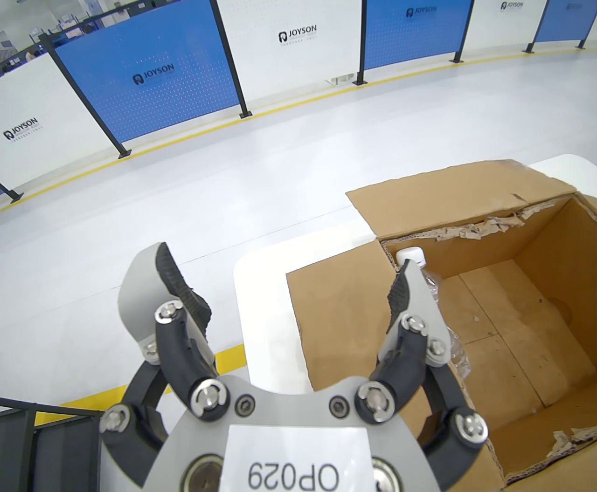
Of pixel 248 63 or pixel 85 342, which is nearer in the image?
pixel 85 342

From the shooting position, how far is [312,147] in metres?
1.897

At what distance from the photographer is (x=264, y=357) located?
356 mm

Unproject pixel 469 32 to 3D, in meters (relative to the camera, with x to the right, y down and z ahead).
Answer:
(2.192, -2.666, 2.404)

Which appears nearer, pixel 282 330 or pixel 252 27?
pixel 282 330

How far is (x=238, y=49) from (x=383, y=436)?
2.873 m

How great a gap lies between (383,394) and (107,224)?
7.103 feet

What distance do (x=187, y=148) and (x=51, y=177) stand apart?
1.645m

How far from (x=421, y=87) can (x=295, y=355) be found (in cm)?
310.5

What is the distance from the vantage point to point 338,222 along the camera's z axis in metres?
1.360

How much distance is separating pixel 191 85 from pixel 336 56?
156.0 cm

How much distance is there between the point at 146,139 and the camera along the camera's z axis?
240.0cm

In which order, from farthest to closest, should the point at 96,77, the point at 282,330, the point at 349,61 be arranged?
the point at 349,61 > the point at 96,77 > the point at 282,330

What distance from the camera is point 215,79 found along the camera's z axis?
2.180 m

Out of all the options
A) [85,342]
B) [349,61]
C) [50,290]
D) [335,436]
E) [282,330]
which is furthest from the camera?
[349,61]

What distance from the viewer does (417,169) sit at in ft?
5.089

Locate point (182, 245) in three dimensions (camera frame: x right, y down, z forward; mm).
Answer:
(-691, -39, 1424)

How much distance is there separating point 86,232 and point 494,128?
3.399 metres

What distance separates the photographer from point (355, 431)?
65 mm

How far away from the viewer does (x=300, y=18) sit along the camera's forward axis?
199.7 centimetres

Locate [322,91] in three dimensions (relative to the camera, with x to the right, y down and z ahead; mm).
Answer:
(376, -1877, 2557)

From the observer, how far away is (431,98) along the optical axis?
2145mm
